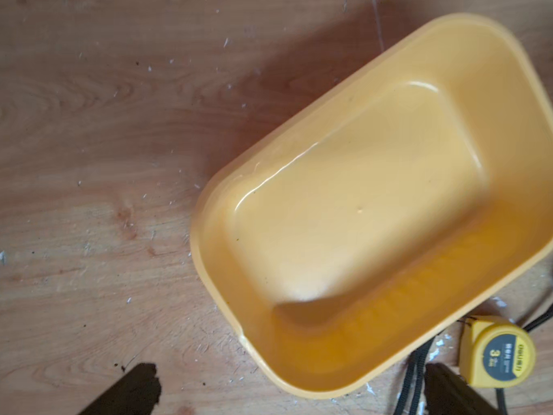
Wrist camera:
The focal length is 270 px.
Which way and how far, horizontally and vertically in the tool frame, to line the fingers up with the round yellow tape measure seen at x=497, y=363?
Right: 0.186 m, down: 0.123 m
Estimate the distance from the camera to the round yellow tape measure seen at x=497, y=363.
0.238 m
